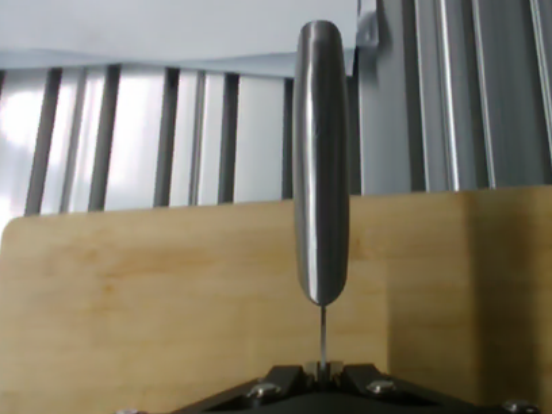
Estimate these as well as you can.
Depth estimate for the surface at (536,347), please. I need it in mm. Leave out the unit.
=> 311
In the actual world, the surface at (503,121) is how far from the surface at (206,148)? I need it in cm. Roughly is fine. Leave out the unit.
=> 19
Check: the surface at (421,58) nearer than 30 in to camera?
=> yep
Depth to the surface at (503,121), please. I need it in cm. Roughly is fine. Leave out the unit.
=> 37
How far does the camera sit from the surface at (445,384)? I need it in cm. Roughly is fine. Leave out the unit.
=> 31
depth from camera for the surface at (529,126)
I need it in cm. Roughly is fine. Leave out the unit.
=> 37
